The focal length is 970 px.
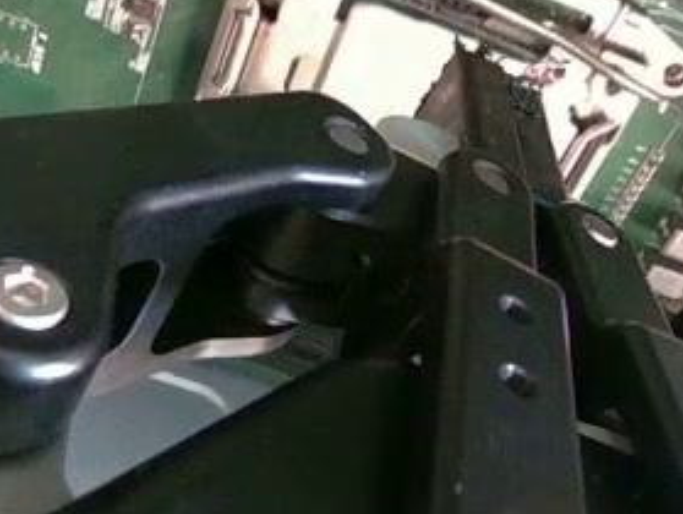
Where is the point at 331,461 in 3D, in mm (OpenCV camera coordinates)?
(-1, 16, 77)

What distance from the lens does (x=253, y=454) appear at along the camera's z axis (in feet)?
0.245

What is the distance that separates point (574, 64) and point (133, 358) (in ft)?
0.390

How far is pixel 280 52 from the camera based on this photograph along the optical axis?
0.191m

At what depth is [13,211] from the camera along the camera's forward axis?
80mm

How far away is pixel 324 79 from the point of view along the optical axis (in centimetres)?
19.6

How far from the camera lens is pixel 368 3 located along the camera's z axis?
0.594 feet

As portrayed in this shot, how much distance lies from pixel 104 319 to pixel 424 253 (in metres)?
0.040

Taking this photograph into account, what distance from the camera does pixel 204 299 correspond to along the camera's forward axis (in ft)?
0.359

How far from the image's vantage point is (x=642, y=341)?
0.097 metres

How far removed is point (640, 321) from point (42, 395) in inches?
2.58

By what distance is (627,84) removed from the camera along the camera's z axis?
0.614ft

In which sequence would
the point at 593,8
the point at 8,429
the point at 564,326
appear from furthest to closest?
the point at 593,8 → the point at 564,326 → the point at 8,429

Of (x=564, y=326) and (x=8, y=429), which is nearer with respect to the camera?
(x=8, y=429)

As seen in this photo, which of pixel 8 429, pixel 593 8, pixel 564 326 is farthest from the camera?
pixel 593 8

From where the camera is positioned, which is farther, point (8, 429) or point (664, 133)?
point (664, 133)

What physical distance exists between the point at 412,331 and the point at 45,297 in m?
0.037

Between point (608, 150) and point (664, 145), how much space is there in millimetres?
12

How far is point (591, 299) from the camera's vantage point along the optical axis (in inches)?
4.27

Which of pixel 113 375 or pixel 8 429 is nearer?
pixel 8 429

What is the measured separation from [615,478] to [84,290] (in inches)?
1.94

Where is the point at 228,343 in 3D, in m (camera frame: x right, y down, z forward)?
(-0.012, 0.009, 0.109)

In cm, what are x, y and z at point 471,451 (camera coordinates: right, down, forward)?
(1.0, 1.4, 7.3)
